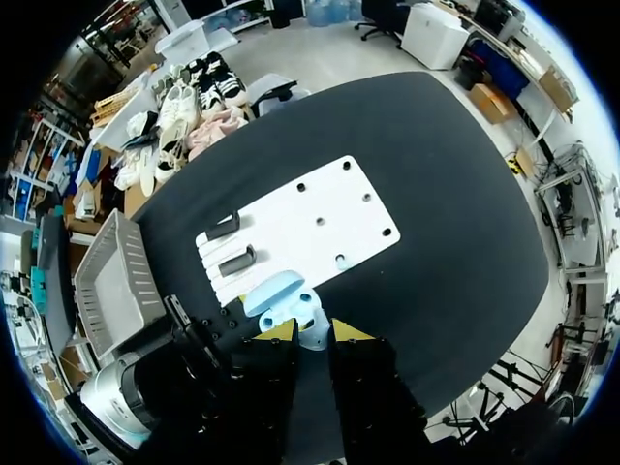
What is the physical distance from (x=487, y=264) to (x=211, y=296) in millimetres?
503

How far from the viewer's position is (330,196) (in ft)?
1.00

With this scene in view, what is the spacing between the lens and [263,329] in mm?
135

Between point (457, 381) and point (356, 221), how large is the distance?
1.243 ft

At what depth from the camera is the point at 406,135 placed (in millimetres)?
320

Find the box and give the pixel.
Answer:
[111, 281]

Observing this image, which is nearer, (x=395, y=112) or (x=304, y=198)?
(x=304, y=198)

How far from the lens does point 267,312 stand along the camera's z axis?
0.14 meters

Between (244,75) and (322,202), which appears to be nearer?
(322,202)

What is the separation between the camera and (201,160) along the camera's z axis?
0.34 meters

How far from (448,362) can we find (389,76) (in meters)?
0.63

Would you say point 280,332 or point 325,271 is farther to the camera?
point 325,271

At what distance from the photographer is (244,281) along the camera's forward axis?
0.30 meters

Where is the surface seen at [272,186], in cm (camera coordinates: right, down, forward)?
(-6.8, -9.3, 32.0)

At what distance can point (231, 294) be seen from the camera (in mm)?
296

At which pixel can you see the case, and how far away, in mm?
[283, 303], 142 mm

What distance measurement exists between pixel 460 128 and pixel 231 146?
494 mm

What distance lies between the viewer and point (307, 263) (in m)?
0.29

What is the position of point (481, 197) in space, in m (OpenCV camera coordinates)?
(0.332, -0.092, 0.297)
